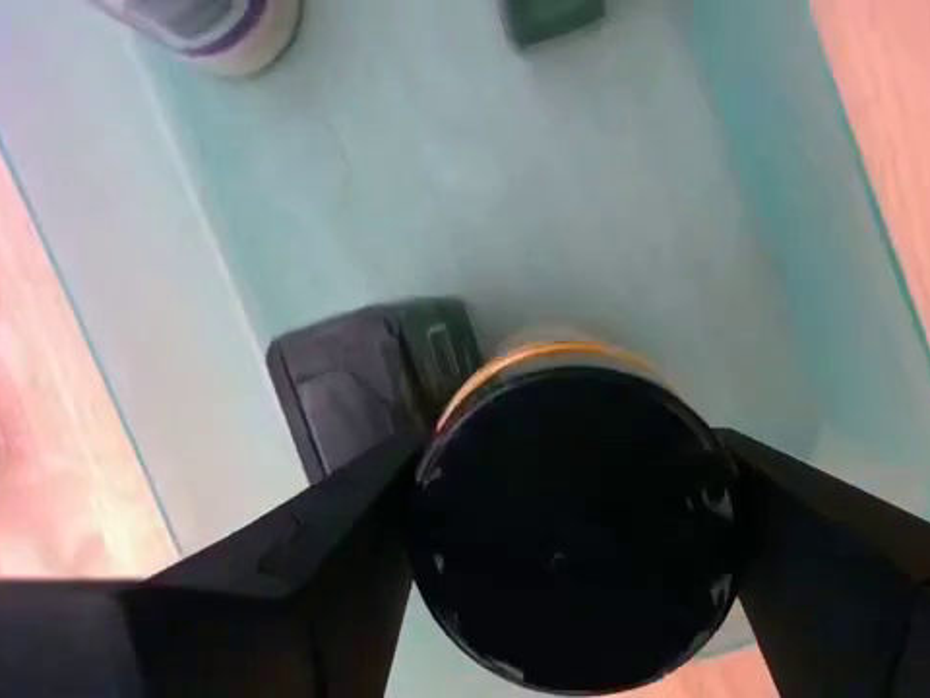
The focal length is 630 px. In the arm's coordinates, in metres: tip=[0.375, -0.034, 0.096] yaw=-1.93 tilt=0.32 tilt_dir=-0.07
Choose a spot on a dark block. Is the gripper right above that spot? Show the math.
Dark block: at (363, 379)
Where the gripper would land: (570, 464)
Offset right in the image ≈ -0.043 m
Offset up in the image ≈ 0.014 m
Image right, in the arm's axes = (cos(yaw), sin(yaw)) = (cos(-1.93), sin(-1.93)) = (-0.352, -0.936)
Image up, in the arm's axes = (-sin(yaw), cos(yaw)) = (0.936, -0.352)
Move = offset right × image right + offset up × image up = -0.043 × (-0.352, -0.936) + 0.014 × (0.936, -0.352) = (0.028, 0.035) m
Goal = tip + move = (0.375, -0.034) + (0.028, 0.035) = (0.403, 0.001) m
Length of the move = √(0.028² + 0.035²) = 0.045 m
Lined up (within 0.02 m)? 0.045 ≥ 0.02, so no
